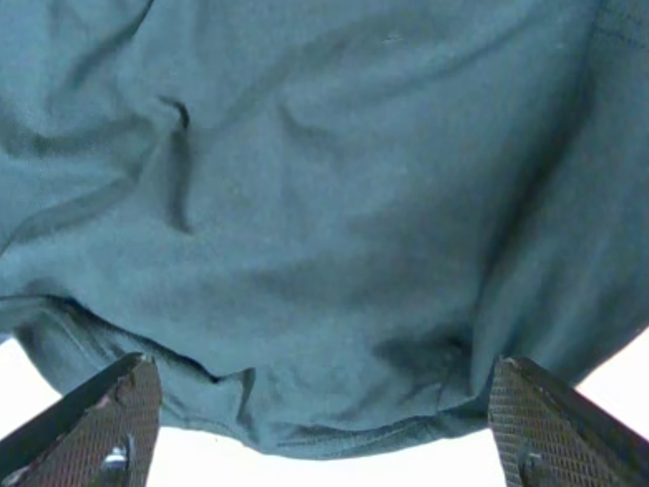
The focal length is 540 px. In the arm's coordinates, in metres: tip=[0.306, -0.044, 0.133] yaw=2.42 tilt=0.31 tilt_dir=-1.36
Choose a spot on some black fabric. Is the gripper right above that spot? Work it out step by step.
Black fabric: pixel (326, 143)
Going straight down, the gripper lands at: (408, 189)
Offset right in the image ≈ -0.036 m
Offset up in the image ≈ 0.018 m
Image right, in the arm's axes = (cos(yaw), sin(yaw)) = (cos(2.42), sin(2.42)) = (-0.751, 0.661)
Image up, in the arm's axes = (-sin(yaw), cos(yaw)) = (-0.661, -0.751)
Move = offset right × image right + offset up × image up = -0.036 × (-0.751, 0.661) + 0.018 × (-0.661, -0.751) = (0.015, -0.037) m
Goal = tip + move = (0.306, -0.044) + (0.015, -0.037) = (0.321, -0.081) m
Distance to move = √(0.015² + (-0.037)²) = 0.040 m
Lined up (within 0.02 m)? 0.040 ≥ 0.02, so no
